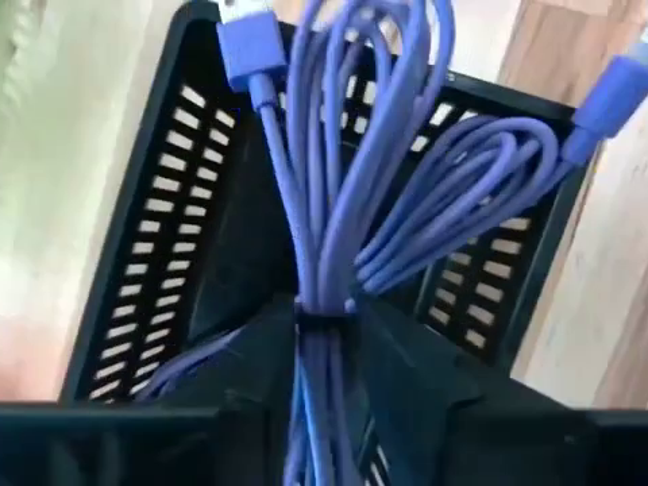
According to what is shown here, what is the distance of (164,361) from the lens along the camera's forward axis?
0.160 m

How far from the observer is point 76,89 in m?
0.170

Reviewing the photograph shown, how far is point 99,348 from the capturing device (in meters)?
0.125

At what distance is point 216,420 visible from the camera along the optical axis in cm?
3.4

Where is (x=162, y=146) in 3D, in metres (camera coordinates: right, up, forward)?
(-0.047, 0.028, 0.123)

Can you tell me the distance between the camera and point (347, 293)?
102mm

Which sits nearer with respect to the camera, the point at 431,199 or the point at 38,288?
the point at 431,199

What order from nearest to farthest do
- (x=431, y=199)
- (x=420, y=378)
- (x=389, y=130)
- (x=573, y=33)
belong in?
(x=420, y=378), (x=389, y=130), (x=431, y=199), (x=573, y=33)

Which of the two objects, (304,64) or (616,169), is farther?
(616,169)

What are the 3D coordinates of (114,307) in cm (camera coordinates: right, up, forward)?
(-6.3, -1.9, 12.5)

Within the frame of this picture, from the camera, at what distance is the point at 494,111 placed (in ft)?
0.384

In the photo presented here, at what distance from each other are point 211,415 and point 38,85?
7.52 inches

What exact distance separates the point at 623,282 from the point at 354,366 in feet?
0.409

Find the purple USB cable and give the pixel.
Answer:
[323, 176]

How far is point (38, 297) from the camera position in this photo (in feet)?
0.573

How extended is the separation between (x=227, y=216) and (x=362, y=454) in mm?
104

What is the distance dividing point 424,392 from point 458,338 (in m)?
0.082

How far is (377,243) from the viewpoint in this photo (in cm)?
12.0

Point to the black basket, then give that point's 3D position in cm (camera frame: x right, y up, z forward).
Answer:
(169,203), at (-4.9, 1.3, 13.6)
